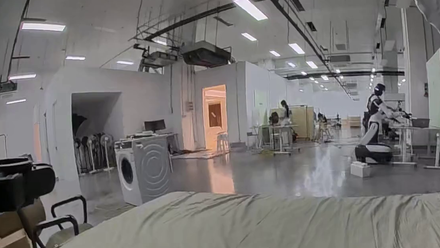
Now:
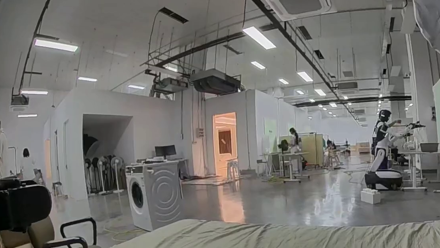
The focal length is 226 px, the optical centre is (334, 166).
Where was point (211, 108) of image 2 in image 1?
[201, 81]
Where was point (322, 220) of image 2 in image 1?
[311, 192]
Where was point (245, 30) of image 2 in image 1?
[236, 1]
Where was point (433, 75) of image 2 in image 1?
[427, 51]
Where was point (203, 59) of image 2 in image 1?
[193, 31]
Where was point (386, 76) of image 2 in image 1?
[379, 51]
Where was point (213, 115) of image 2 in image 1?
[203, 88]
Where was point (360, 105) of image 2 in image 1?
[352, 79]
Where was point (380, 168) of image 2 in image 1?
[371, 141]
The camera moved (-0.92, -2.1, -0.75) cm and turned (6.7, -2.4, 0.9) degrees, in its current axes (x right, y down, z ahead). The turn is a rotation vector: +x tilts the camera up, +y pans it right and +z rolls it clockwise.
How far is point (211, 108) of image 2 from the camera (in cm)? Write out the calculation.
In image 1: (201, 81)
Lens distortion: too large to triangulate
Depth ≈ 729.9 cm
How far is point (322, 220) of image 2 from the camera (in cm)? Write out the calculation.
In image 1: (311, 192)
Lens distortion: small
Corrected for the turn = (311, 192) rotated by (-6.7, 2.4, -0.9) degrees = (321, 219)
Disparity in x = 321 - 322 = -1 px, too small to triangulate
Depth ≈ 282.7 cm
